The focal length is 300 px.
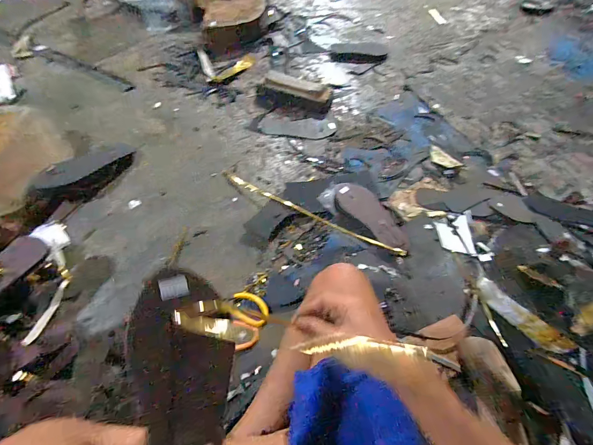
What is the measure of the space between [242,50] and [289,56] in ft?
0.569

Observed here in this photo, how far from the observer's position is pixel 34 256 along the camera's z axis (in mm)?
609

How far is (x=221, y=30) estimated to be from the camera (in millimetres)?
1130

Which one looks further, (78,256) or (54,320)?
(78,256)

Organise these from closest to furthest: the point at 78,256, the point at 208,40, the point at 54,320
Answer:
the point at 54,320, the point at 78,256, the point at 208,40

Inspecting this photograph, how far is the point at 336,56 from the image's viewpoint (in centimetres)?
112.8

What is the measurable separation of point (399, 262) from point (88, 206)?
0.744 metres

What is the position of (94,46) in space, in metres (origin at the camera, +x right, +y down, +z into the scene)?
(-0.727, -0.635, 1.092)

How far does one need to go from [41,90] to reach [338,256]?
1040 millimetres

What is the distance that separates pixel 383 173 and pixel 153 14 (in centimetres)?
108.5

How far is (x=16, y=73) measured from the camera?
959 millimetres

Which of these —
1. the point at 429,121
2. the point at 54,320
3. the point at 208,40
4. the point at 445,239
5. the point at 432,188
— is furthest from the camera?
the point at 208,40

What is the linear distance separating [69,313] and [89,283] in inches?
2.83

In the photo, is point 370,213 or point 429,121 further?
point 429,121

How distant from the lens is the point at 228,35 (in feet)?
3.706

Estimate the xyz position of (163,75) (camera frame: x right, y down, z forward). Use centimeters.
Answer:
(-46.1, -50.9, 105.3)

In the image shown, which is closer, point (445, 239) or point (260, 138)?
point (445, 239)

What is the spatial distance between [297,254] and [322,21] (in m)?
1.085

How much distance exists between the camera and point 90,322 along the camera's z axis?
0.619 metres

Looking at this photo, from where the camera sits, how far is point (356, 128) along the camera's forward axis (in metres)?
0.968

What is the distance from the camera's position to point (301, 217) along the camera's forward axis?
0.761 metres

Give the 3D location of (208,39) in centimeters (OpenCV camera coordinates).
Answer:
(-32.3, -67.4, 111.5)

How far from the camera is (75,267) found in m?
0.655
